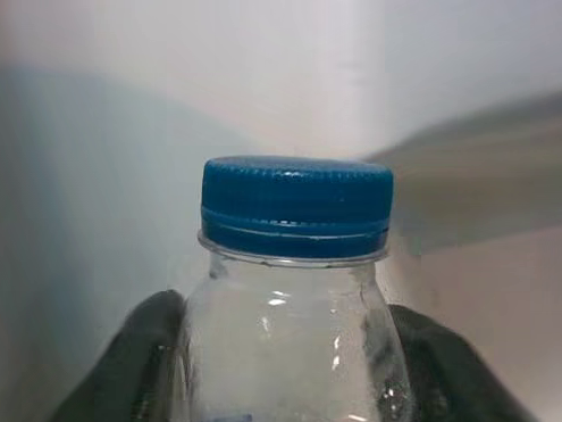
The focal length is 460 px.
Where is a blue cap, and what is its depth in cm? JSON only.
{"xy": [283, 207], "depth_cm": 6.8}
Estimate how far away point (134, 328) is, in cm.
8.2
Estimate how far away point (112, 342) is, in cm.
8.0
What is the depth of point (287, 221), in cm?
6.9
